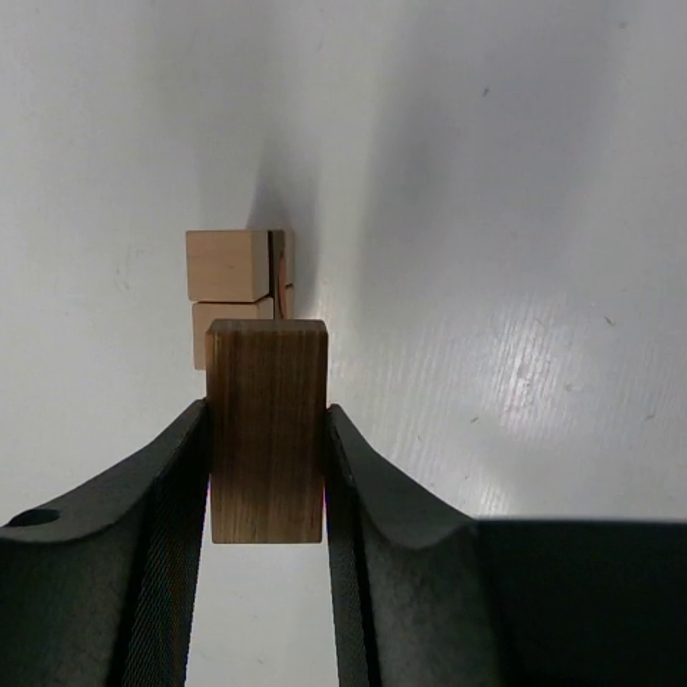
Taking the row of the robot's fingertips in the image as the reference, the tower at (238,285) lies above it.
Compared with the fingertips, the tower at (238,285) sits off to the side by 17mm left.
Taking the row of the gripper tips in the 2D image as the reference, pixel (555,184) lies above it.
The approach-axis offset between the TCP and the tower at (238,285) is 89mm.
